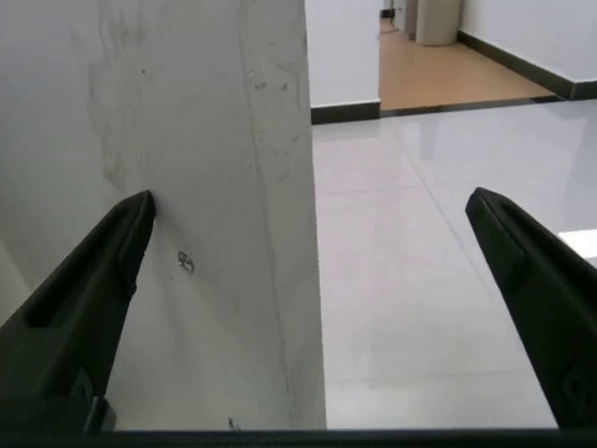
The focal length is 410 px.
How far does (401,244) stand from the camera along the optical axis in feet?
3.700

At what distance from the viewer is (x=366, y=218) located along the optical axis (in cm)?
122.5

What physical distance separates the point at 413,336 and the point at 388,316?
0.070 metres

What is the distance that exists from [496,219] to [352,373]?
77.2 cm

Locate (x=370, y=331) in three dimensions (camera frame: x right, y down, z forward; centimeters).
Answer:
(15.5, 23.8, 90.1)

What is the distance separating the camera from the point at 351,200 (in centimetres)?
130.4

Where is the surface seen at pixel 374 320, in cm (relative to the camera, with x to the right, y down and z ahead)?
(17.1, 21.9, 92.5)

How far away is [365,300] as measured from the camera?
0.968m

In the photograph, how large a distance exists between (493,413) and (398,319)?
258 mm

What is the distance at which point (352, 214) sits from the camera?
124.5 cm

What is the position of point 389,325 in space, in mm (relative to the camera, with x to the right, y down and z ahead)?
(202, 227, 913)

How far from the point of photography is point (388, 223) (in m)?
1.206

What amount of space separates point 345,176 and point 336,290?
56.1cm

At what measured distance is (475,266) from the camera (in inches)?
41.65

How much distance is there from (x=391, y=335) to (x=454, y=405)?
7.21 inches

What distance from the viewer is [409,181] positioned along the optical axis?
1387mm

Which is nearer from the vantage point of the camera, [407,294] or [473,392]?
[473,392]

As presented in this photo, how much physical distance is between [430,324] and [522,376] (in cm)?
19.8

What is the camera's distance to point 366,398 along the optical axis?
771 millimetres
